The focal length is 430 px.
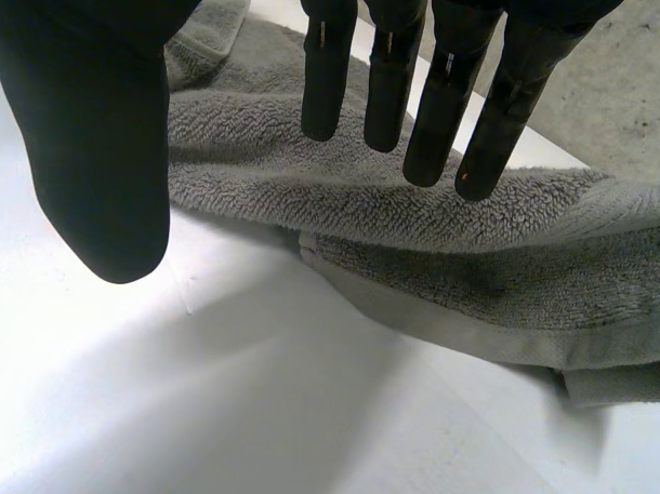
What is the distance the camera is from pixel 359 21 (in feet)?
2.462

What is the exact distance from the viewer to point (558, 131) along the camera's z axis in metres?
0.619

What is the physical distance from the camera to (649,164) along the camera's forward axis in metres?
0.564

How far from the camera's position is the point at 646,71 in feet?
1.771

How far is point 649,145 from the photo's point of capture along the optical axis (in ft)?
1.832

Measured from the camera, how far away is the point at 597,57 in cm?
56.7

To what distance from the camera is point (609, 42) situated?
1.818 ft

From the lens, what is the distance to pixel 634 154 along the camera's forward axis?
1.872ft

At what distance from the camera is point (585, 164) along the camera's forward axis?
609 millimetres
